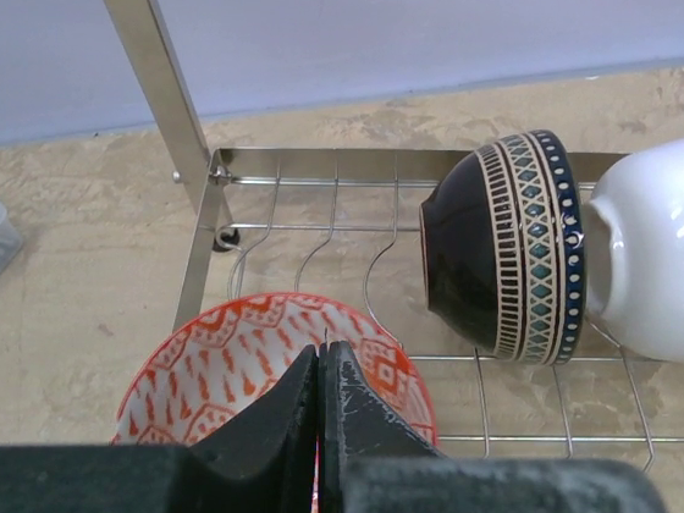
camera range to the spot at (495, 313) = 21.8 centimetres
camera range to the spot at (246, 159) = 32.6 centimetres
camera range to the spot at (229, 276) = 35.4 centimetres
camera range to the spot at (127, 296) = 34.7 centimetres
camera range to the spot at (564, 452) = 28.0 centimetres
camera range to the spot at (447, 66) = 47.9 centimetres
